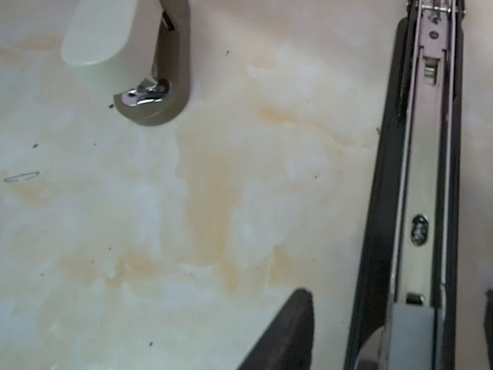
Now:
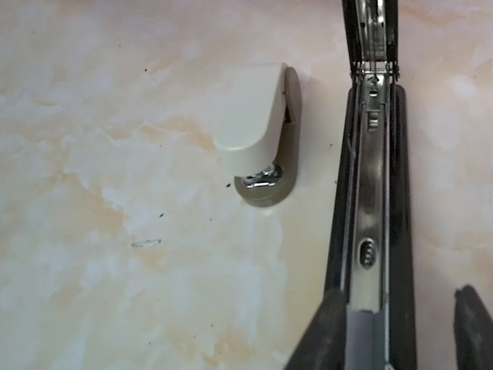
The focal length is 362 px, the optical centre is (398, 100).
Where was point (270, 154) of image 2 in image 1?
[145, 66]
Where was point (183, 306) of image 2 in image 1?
[75, 234]
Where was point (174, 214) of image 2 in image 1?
[50, 143]
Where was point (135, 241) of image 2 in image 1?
[7, 176]
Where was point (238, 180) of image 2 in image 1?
[118, 98]
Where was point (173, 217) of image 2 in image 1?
[50, 147]
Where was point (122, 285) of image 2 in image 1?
[0, 222]
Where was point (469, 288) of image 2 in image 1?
on the gripper
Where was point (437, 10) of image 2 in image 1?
out of view
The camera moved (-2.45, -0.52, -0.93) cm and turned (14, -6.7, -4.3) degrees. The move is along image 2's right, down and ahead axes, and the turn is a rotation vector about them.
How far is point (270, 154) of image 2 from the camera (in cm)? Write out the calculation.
In image 1: (145, 66)
Lens distortion: small
Corrected for the turn = (145, 66) rotated by (-14, 6.7, 4.3) degrees = (203, 138)
Disparity in x = 203 - 270 = -67 px
Pixels from centre = 203 - 398 = -195 px
Depth = (focal length · move right - pixels from centre · move ahead) / disparity = (362 · (-2.45) - (-195) · (-0.93)) / (-67) = (-886.9 - 181.35) / (-67) = -1068.25 / (-67) = 15.9 cm
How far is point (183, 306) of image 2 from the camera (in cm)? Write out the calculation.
In image 1: (75, 234)
Lens distortion: small, but non-square pixels can throw off triangulation
Depth ≈ 14.6 cm
